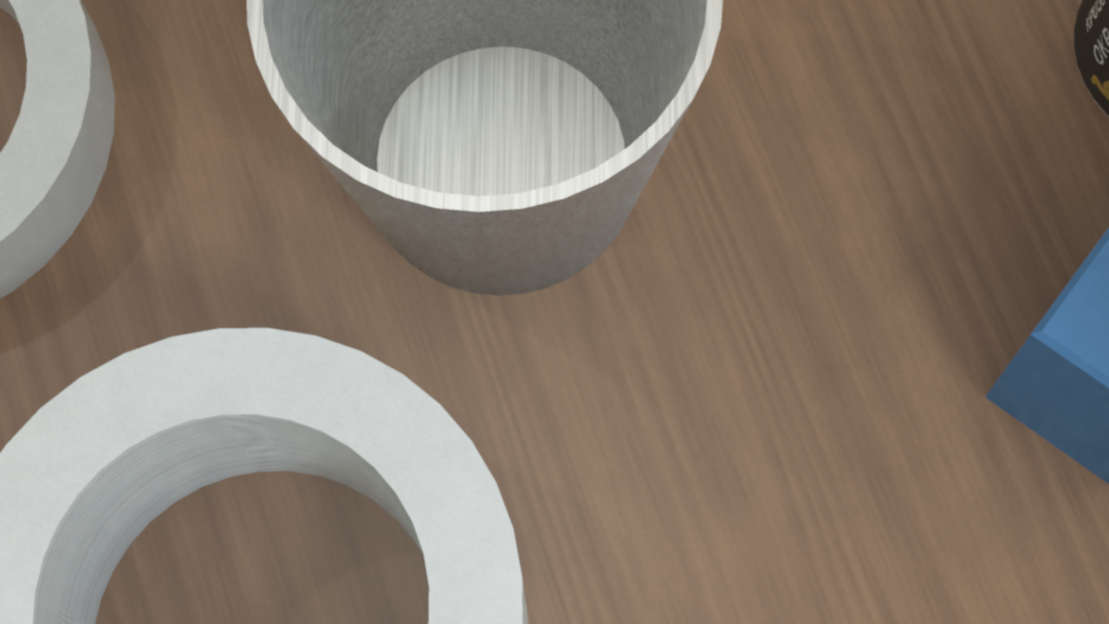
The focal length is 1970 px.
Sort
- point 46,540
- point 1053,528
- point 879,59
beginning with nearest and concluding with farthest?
point 46,540 → point 1053,528 → point 879,59

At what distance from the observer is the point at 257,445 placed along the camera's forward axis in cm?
41.2

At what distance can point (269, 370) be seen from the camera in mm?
391

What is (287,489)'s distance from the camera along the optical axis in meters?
0.433

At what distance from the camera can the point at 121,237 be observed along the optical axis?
1.481 ft

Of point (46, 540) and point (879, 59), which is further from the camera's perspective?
point (879, 59)

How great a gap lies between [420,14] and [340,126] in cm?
3.7

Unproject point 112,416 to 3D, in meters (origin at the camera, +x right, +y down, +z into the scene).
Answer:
(-0.087, 0.021, 0.388)

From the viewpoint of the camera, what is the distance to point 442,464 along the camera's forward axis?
0.385 metres

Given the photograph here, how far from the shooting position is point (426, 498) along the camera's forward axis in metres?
0.383

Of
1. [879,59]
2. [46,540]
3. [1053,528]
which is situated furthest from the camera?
[879,59]

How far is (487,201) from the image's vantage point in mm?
358

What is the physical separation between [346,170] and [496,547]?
7.9 cm

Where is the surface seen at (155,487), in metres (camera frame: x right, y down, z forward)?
(-0.084, 0.037, 0.416)

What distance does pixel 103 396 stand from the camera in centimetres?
39.0

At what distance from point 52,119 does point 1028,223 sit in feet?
0.725

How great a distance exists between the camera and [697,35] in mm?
375

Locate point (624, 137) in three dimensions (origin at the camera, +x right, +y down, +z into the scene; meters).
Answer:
(0.016, -0.040, 0.452)

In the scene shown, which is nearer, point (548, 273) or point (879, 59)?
point (548, 273)

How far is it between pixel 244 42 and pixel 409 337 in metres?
0.084

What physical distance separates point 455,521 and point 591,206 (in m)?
0.066

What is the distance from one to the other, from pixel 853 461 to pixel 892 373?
22 mm

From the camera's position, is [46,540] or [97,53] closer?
[46,540]
